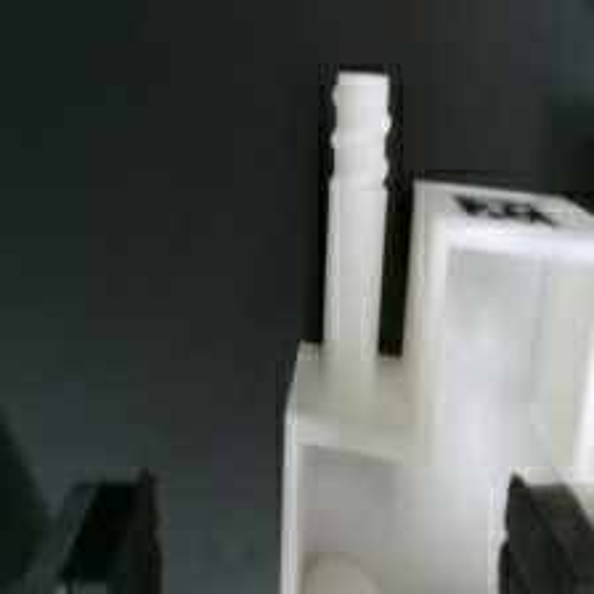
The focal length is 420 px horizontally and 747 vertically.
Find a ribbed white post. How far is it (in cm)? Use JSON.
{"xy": [364, 200], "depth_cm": 10.2}
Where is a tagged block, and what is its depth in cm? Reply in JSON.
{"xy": [505, 293], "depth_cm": 12.0}
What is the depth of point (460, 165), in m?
0.118
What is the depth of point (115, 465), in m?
0.147
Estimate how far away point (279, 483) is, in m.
0.140
